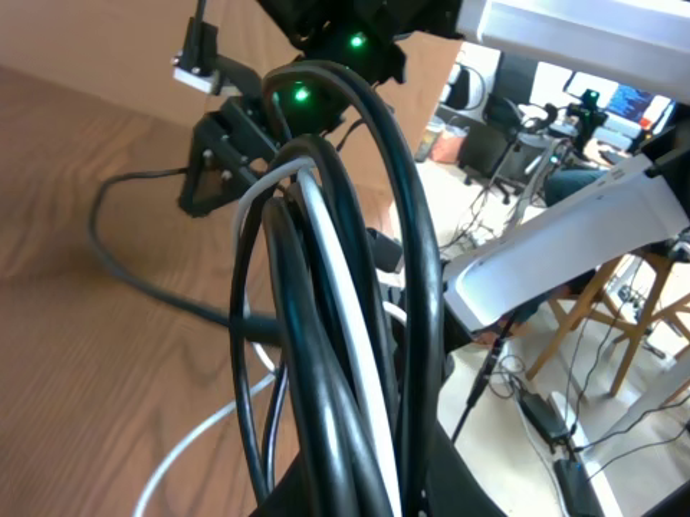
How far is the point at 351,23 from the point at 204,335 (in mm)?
347

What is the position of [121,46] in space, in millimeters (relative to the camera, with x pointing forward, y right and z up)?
(828, -382, 365)

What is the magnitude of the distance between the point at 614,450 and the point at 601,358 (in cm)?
66.1

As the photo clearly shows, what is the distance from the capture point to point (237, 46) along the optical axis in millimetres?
828

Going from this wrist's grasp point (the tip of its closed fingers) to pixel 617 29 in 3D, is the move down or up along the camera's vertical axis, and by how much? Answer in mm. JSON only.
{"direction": "up", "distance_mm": 186}

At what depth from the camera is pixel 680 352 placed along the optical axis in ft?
8.44

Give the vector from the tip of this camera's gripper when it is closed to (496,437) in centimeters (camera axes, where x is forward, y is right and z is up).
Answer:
(160.0, 56.0, -63.3)

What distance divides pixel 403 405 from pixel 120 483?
0.38 meters

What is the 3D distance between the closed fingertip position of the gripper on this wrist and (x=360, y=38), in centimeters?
31.4

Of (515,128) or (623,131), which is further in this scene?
(515,128)

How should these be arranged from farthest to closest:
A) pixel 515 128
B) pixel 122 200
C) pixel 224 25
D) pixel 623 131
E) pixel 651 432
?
pixel 515 128 → pixel 623 131 → pixel 651 432 → pixel 224 25 → pixel 122 200

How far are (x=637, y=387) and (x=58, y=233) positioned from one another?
100.63 inches

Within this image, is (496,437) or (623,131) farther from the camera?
(623,131)

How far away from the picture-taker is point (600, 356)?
2.35 meters

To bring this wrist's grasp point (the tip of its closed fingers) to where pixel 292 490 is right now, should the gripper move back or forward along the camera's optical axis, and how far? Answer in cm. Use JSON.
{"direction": "back", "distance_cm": 3.4}

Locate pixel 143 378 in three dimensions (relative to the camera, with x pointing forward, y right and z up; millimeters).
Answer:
(449, -187, -112)

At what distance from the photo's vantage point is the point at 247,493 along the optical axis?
1.295 ft

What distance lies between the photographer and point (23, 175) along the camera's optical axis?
629 mm

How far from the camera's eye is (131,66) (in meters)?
0.85

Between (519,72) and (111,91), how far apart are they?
3226 millimetres

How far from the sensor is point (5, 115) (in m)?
0.73

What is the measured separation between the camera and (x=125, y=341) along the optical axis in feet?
1.56

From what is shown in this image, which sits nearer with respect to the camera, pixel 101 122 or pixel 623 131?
pixel 101 122

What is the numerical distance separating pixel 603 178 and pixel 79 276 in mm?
531

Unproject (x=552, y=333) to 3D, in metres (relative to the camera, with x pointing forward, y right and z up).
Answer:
(2.364, 1.089, -0.395)

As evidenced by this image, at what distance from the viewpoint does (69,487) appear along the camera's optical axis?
0.36 metres

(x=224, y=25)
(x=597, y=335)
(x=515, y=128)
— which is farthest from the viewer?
(x=515, y=128)
